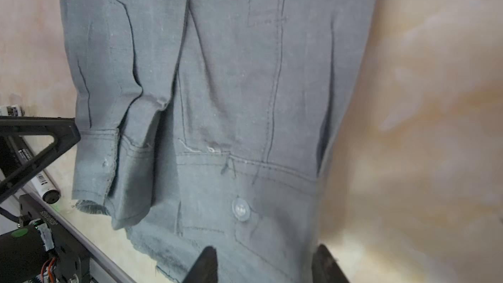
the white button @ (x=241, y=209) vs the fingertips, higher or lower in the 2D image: higher
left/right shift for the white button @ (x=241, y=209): left by 1 centimeter
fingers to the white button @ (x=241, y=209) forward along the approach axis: 3 centimeters
